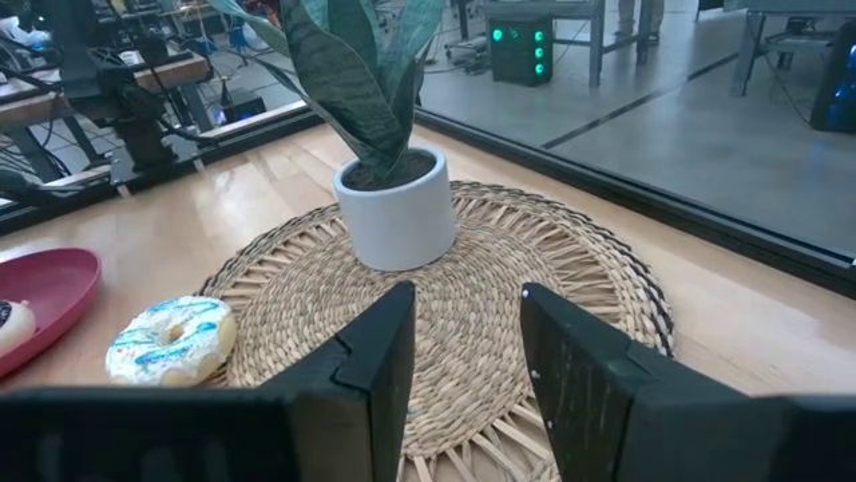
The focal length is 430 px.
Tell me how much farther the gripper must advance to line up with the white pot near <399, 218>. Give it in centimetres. 22.7
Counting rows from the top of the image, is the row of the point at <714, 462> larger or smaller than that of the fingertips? larger
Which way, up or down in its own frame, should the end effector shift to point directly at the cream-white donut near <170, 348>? down
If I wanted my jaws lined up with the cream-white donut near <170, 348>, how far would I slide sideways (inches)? 7.3 left
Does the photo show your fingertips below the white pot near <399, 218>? yes
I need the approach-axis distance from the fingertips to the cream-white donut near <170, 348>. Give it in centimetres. 14.9
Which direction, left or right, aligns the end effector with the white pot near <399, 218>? left
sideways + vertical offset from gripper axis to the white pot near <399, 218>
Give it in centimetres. 3.3 left; 4.9 down
